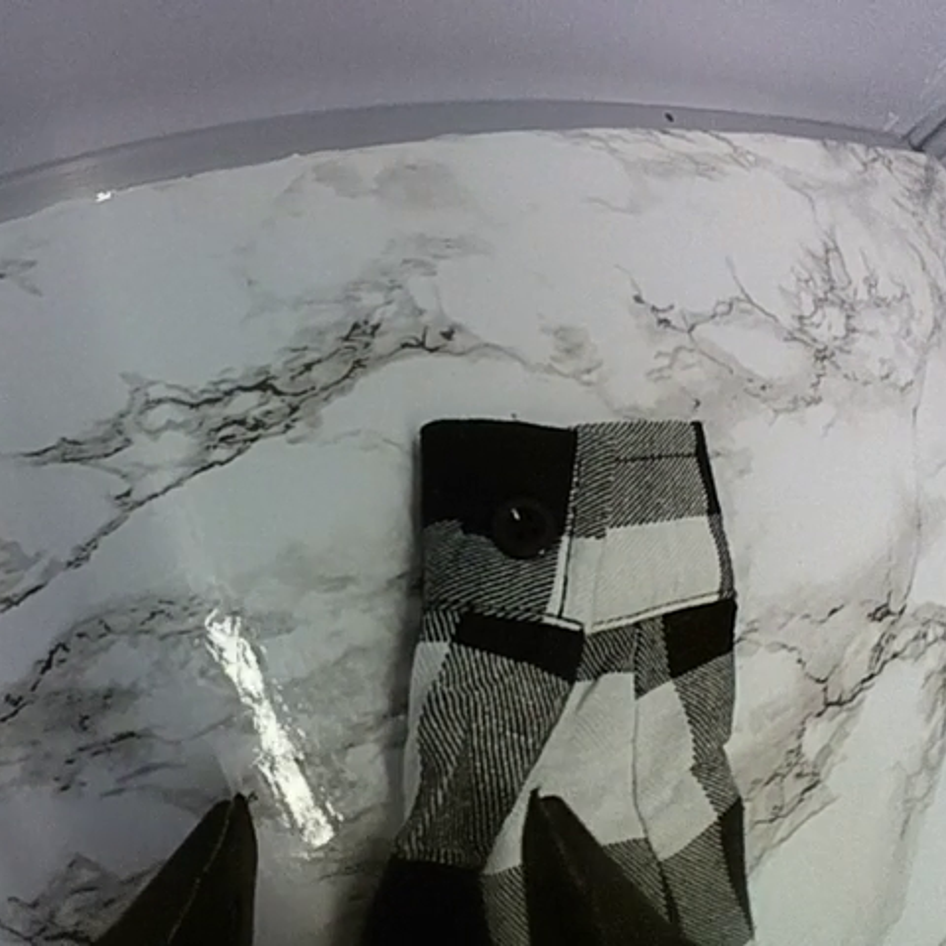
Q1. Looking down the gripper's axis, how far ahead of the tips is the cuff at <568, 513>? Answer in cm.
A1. Still 4.9 centimetres.

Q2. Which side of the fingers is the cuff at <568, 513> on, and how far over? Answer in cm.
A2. 3.5 centimetres to the right or so.

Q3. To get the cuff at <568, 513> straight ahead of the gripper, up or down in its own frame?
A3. Move the gripper up.

